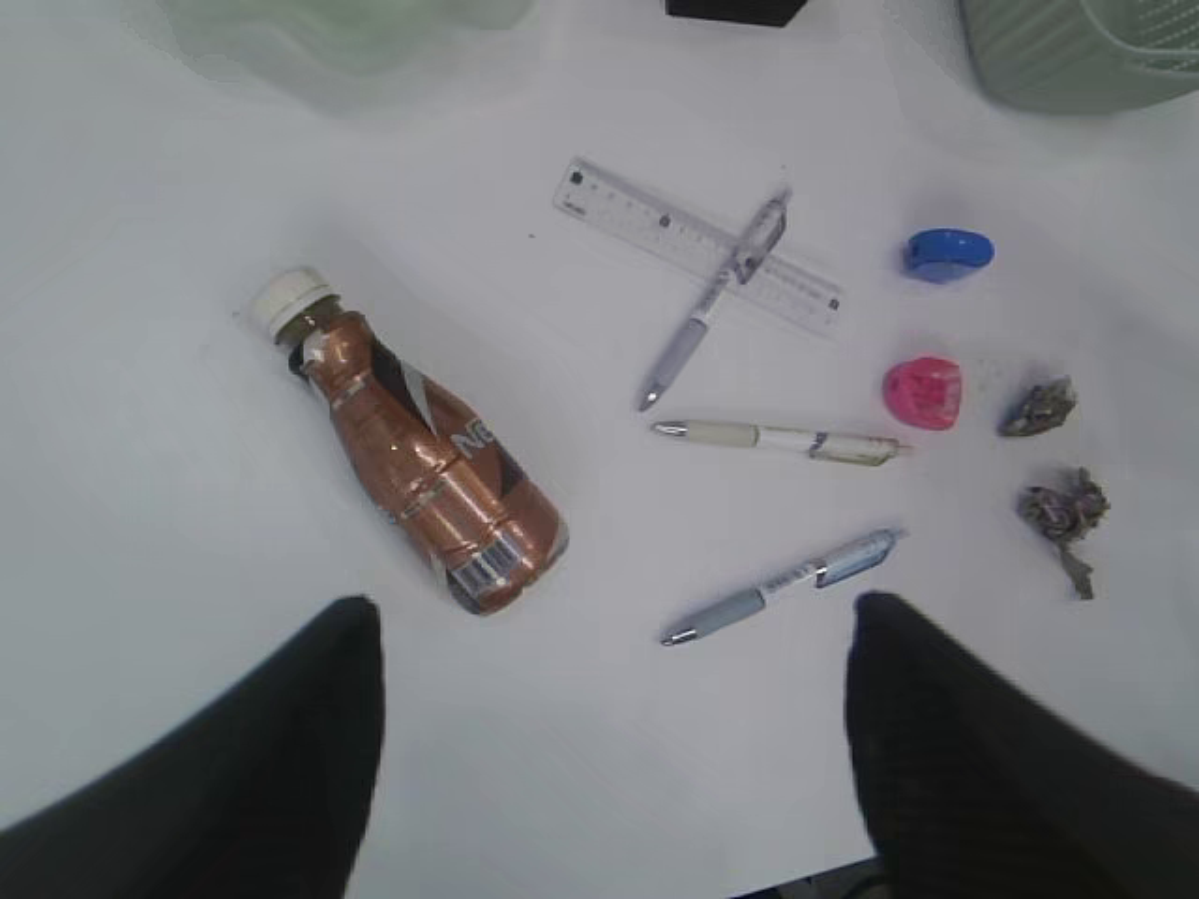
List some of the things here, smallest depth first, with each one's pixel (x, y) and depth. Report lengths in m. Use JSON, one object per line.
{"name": "brown bottle", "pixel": [420, 454], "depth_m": 0.371}
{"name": "clear plastic ruler", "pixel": [589, 193], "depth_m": 0.466}
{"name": "pen", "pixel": [815, 444], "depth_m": 0.479}
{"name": "pen", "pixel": [870, 551], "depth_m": 0.480}
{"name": "pen", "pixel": [761, 238], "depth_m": 0.485}
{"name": "blue pencil sharpener", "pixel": [945, 255], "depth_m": 0.488}
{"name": "pink plastic object", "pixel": [922, 392], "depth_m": 0.493}
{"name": "green plastic basket", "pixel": [1036, 55], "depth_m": 0.498}

